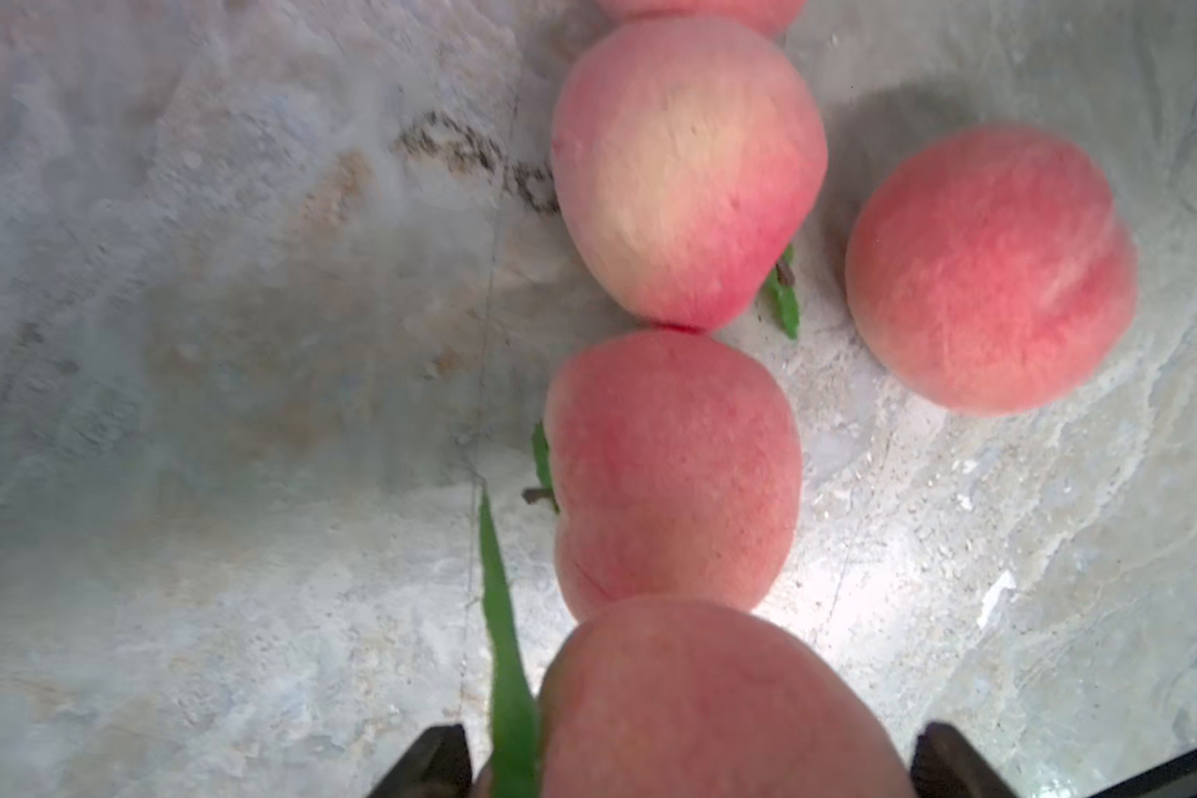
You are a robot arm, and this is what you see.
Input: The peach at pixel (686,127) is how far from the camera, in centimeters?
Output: I'd estimate 14.0 cm.
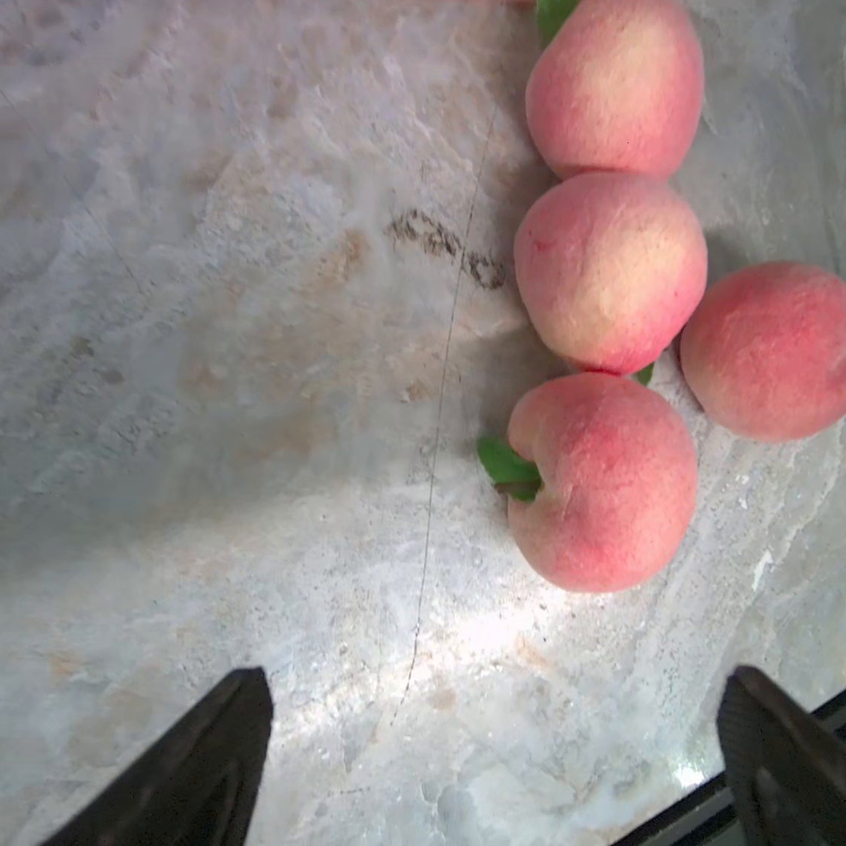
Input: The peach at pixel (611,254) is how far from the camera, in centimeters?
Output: I'd estimate 18.0 cm.
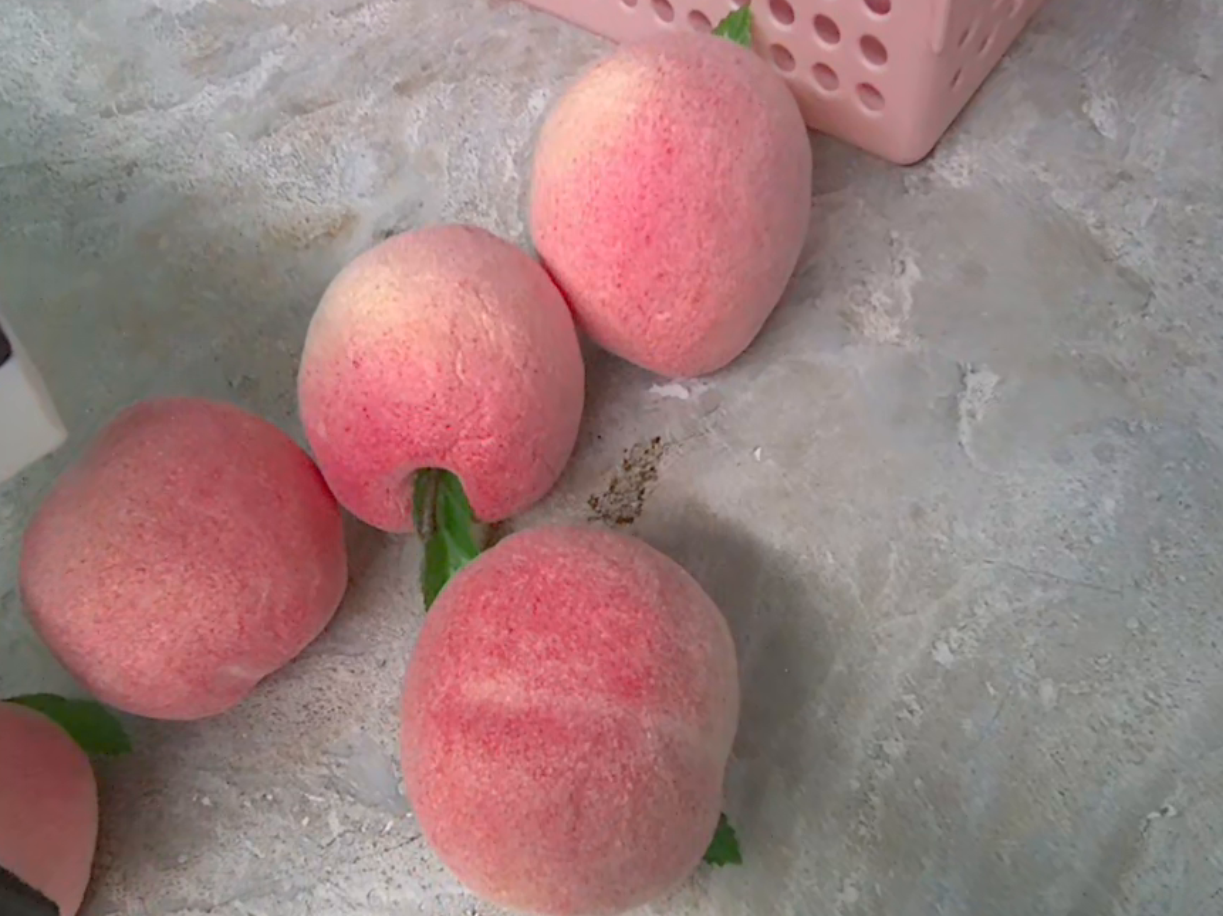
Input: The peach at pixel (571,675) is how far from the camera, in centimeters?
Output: I'd estimate 18.2 cm.
